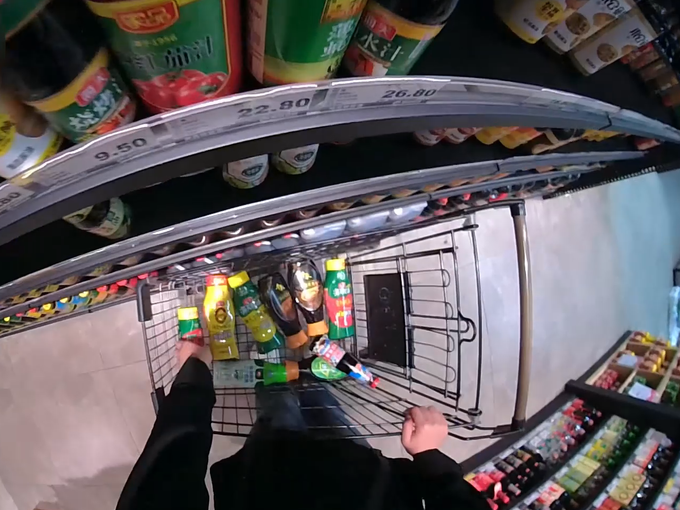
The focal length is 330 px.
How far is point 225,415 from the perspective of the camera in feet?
4.144

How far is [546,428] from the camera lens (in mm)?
1467

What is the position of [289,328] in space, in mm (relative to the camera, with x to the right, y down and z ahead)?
(-131, 195, 845)

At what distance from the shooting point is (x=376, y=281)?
0.800 metres

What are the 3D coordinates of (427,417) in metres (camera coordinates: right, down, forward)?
(0.181, 0.309, 0.564)

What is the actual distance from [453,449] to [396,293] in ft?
3.923

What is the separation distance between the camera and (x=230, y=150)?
0.654ft

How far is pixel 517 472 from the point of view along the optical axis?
4.117 feet

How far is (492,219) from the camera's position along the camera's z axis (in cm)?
147.6

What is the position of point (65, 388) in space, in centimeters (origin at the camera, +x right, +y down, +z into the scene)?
(-127.8, 63.1, 103.2)

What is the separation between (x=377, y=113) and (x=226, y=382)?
0.763m

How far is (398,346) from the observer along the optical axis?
0.743m

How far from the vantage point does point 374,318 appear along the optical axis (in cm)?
81.0

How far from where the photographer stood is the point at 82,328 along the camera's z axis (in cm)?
101.1

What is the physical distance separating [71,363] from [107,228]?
1.230m

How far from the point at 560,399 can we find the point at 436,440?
7.731 feet

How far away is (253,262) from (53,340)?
109.3 cm
